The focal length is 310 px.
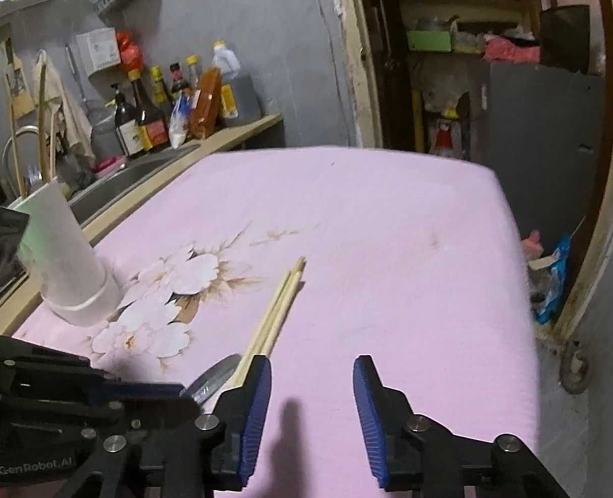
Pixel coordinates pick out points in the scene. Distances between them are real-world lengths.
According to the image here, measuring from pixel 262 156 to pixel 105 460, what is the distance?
1.486 feet

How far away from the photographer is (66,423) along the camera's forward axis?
8.3 centimetres

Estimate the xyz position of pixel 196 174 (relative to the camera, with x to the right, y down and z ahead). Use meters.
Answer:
(-0.177, -0.124, 0.472)

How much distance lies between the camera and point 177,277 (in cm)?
25.1

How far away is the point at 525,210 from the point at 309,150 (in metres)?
0.982

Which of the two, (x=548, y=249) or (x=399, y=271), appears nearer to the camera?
(x=399, y=271)

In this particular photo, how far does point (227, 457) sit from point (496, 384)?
0.432ft

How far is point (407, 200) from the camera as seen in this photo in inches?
11.22

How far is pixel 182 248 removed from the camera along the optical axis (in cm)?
29.1

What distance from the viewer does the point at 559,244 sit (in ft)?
2.966

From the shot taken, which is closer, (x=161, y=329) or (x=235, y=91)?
(x=161, y=329)

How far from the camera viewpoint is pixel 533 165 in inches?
33.86

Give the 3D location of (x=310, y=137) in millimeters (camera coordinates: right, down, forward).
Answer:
(9, -309, 824)

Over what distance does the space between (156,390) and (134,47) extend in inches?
43.34

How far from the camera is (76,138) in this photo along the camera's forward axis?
0.678 m

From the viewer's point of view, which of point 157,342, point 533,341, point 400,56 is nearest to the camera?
point 533,341

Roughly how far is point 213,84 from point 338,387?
79.3cm

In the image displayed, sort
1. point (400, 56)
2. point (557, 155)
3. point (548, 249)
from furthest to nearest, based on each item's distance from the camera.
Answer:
1. point (400, 56)
2. point (548, 249)
3. point (557, 155)

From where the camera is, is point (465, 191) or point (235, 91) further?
point (235, 91)

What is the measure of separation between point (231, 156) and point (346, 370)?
43.5cm

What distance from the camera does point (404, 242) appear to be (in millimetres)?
232

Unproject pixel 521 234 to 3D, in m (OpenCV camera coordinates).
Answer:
(0.854, -0.083, 1.024)

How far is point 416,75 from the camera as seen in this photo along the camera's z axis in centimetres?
161.0
